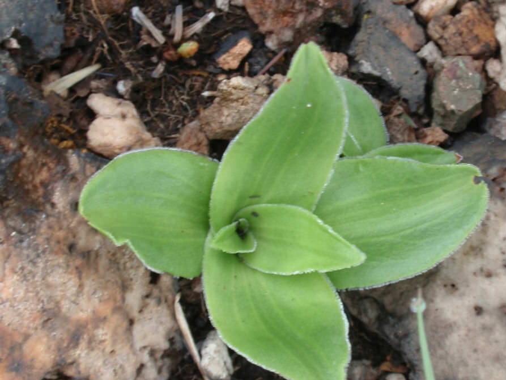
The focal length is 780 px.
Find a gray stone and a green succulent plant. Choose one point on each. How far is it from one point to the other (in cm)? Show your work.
Gray stone: pixel (389, 60), depth: about 24.6 cm
Green succulent plant: pixel (290, 220), depth: about 19.4 cm
Difference in the image plane: about 5.9 cm
Depth difference = 24.6 - 19.4 = 5.2 cm
Distance = sqrt(difference in the image plane^2 + depth difference^2) = sqrt(5.9^2 + 5.2^2) = 7.9 cm
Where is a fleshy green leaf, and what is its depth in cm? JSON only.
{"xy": [284, 143], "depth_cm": 19.3}
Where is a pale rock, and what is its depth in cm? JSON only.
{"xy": [236, 105], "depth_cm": 22.6}
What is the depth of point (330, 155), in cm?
19.2
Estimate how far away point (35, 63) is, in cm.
21.8
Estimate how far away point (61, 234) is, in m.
0.193
